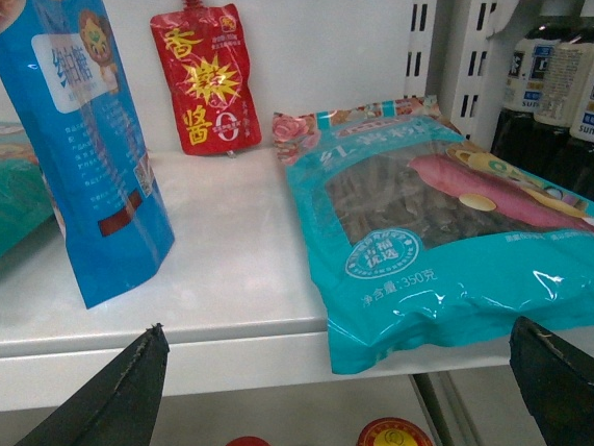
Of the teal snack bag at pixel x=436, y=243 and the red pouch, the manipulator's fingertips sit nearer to the teal snack bag.
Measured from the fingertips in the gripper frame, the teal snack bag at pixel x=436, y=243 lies 0.067 m to the right, 0.039 m down and 0.121 m forward.
